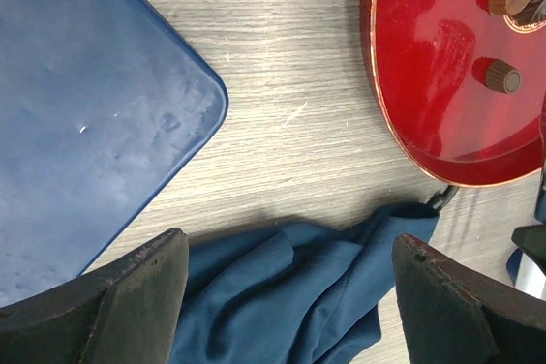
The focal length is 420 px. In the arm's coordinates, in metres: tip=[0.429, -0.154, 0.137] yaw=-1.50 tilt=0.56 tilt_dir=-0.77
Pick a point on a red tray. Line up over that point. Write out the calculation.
Red tray: at (465, 130)
Where the gripper would land: (209, 132)
Gap right in the image ≈ 0.203 m
Gap up in the image ≈ -0.034 m
Image right, in the arm's axes = (cos(yaw), sin(yaw)) = (cos(-1.50), sin(-1.50)) = (0.071, -0.997)
Image up, in the arm's axes = (-sin(yaw), cos(yaw)) = (0.997, 0.071)
Move = gap right * image right + gap up * image up = 0.203 * (0.071, -0.997) + (-0.034) * (0.997, 0.071) = (-0.019, -0.205) m
Target = tip + move = (0.429, -0.154) + (-0.019, -0.205) = (0.410, -0.359) m
Length of the move = sqrt((-0.019)^2 + (-0.205)^2) = 0.206 m
Lined up before moving (within 0.02 m)? 0.206 >= 0.02, so no
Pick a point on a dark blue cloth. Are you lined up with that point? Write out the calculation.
Dark blue cloth: at (290, 282)
Where the gripper would land: (209, 132)
Gap right in the image ≈ 0.039 m
Gap up in the image ≈ -0.108 m
Image right, in the arm's axes = (cos(yaw), sin(yaw)) = (cos(-1.50), sin(-1.50)) = (0.071, -0.997)
Image up, in the arm's axes = (-sin(yaw), cos(yaw)) = (0.997, 0.071)
Move = gap right * image right + gap up * image up = 0.039 * (0.071, -0.997) + (-0.108) * (0.997, 0.071) = (-0.105, -0.047) m
Target = tip + move = (0.429, -0.154) + (-0.105, -0.047) = (0.324, -0.201) m
Length of the move = sqrt((-0.105)^2 + (-0.047)^2) = 0.115 m
Lined up (within 0.02 m)? 0.115 >= 0.02, so no
